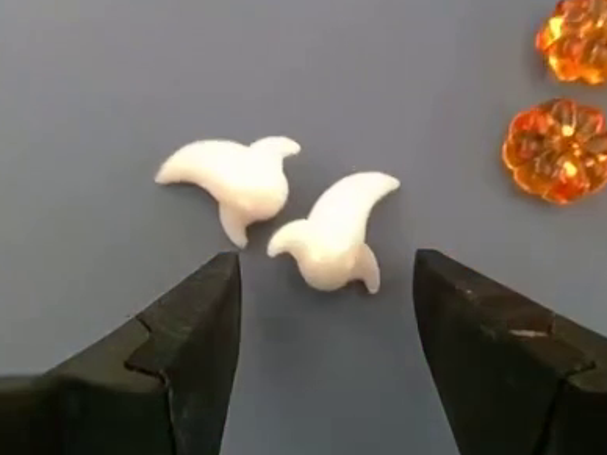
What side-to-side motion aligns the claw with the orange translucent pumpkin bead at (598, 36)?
The sideways correction needed to align the end effector with the orange translucent pumpkin bead at (598, 36) is 62 mm right.
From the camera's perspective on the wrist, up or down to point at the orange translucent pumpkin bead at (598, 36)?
In my own camera frame, to point at the orange translucent pumpkin bead at (598, 36) I have to go up.
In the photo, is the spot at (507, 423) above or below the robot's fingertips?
The spot at (507, 423) appears below the robot's fingertips in the photo.
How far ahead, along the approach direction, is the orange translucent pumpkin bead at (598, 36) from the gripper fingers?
For the fingertips to be even with the orange translucent pumpkin bead at (598, 36), the arm must advance 24 mm.
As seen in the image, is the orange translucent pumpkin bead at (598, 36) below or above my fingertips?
The orange translucent pumpkin bead at (598, 36) appears above the fingertips in the image.
